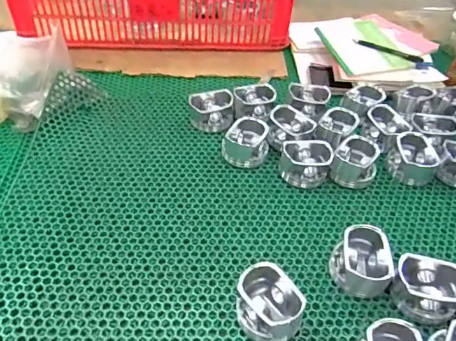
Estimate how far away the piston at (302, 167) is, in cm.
63.2
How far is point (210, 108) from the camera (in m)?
0.69
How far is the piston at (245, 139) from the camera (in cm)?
65.9
